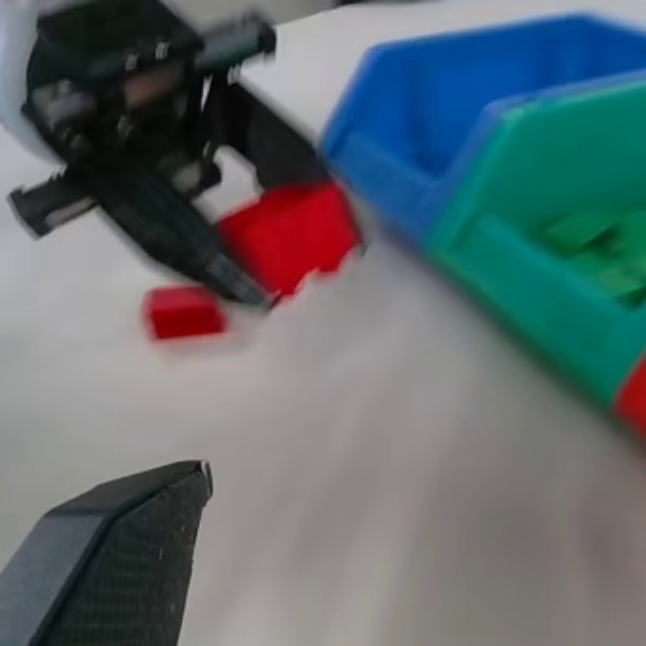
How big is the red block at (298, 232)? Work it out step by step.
Physical size ≈ 3.4 cm
Edges: (247, 264), (346, 203)
Size in pixels = sqrt((346 - 247)^2 + (264 - 203)^2) = 116 px
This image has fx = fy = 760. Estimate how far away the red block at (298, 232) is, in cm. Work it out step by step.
Depth = focal length * physical size / size in pixels = 760 * 3.4 / 116 = 22.3 cm
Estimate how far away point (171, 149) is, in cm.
24.0
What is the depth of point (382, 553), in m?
0.238
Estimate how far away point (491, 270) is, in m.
0.286
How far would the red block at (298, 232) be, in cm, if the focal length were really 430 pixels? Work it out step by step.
Depth = focal length * physical size / size in pixels = 430 * 3.4 / 116 = 12.6 cm
